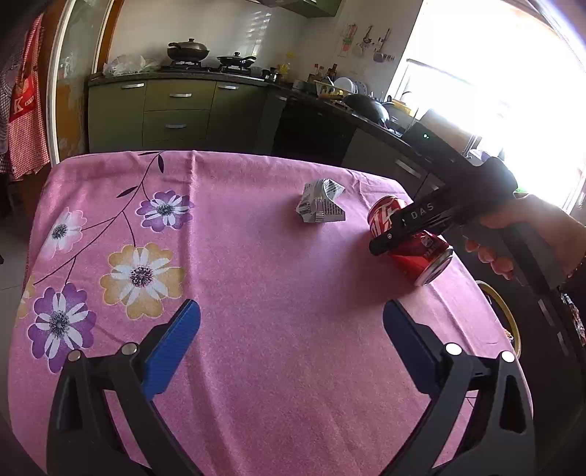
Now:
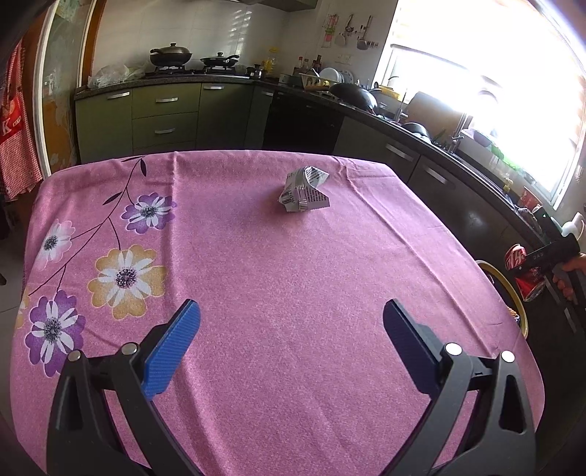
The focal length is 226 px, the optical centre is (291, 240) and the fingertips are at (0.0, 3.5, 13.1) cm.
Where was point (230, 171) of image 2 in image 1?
[248, 176]
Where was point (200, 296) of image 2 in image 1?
[218, 301]
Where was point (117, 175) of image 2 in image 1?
[133, 169]
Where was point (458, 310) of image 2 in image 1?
[458, 328]
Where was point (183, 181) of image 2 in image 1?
[201, 181]
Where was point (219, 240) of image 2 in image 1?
[237, 246]
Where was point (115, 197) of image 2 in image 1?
[130, 190]
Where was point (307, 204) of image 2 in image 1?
[324, 216]
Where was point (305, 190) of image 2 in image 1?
[322, 203]
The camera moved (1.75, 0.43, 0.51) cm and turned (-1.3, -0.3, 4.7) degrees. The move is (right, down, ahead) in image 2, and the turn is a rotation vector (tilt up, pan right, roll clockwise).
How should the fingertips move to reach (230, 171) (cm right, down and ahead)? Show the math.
Same point in image 1: (248, 176)
Lens distortion: too large to triangulate
Estimated depth ≈ 27.8 cm
Right of the camera ≈ -7.9 cm
Down from the camera ≈ -8.9 cm
Offset = (right, down, depth) - fingertips = (-7.9, -8.9, 27.8) - (0.0, 3.5, 13.1) = (-7.9, -12.4, 14.7) cm
Between the fingers? no
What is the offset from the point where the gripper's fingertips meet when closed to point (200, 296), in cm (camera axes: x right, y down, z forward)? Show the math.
Same point in image 1: (218, 301)
Lens distortion: too large to triangulate
Estimated depth ≈ 15.2 cm
Right of the camera ≈ -6.6 cm
Down from the camera ≈ 4.1 cm
Offset = (right, down, depth) - fingertips = (-6.6, 4.1, 15.2) - (0.0, 3.5, 13.1) = (-6.6, 0.6, 2.1) cm
Between the fingers? no
